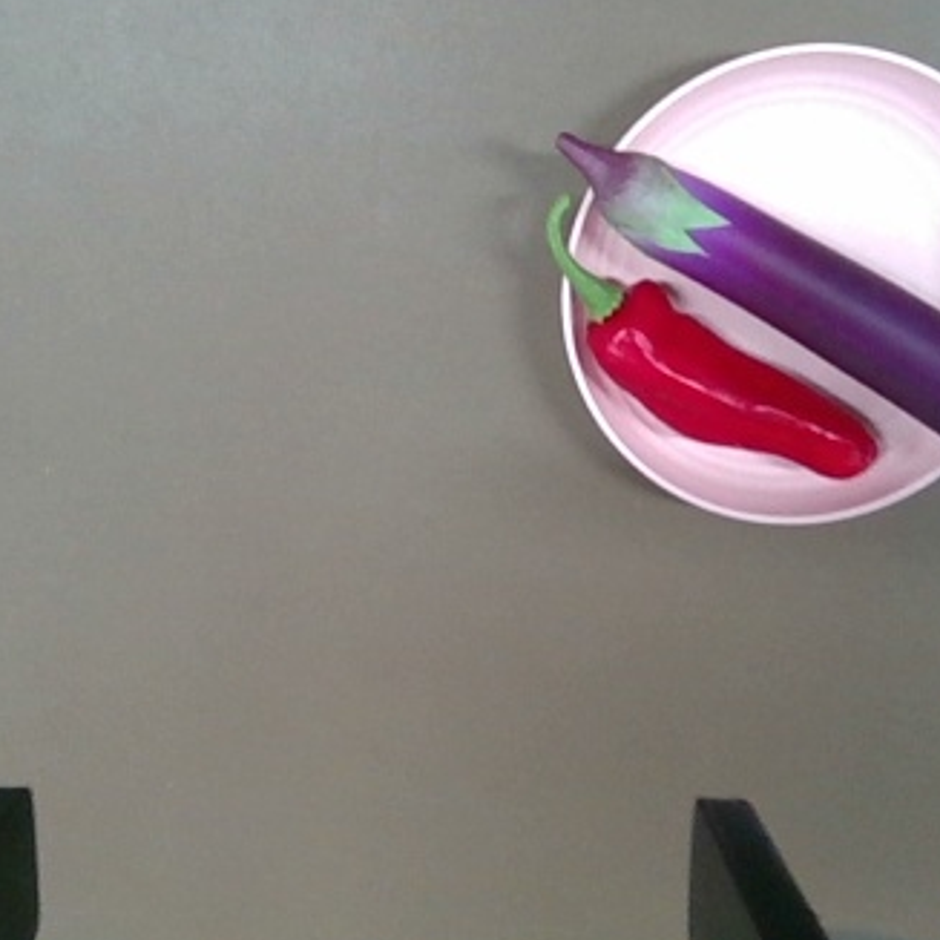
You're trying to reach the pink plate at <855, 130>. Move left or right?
right
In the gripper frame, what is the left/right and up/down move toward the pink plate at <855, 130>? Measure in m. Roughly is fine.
right 0.18m; up 0.16m
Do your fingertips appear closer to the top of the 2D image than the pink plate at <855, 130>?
no
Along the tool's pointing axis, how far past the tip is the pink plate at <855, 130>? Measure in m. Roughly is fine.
roughly 0.31m
